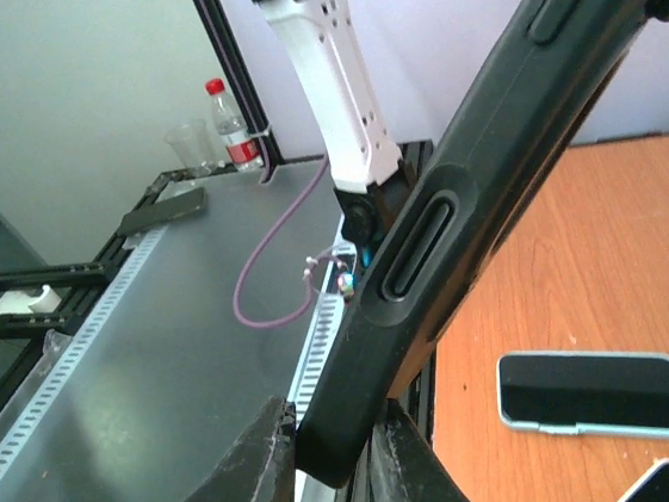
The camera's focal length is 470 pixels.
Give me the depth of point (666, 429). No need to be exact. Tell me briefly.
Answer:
Maybe 38 cm.
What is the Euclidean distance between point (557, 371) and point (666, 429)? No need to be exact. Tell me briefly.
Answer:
It's about 9 cm.
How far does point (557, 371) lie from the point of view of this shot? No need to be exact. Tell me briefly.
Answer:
Depth: 44 cm.
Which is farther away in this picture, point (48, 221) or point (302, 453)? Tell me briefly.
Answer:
Point (48, 221), I'd say.
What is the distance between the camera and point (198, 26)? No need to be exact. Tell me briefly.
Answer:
The depth is 86 cm.
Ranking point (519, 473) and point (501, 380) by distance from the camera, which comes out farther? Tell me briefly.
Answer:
Point (501, 380).
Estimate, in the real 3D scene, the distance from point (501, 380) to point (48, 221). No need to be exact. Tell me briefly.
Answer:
That's roughly 133 cm.
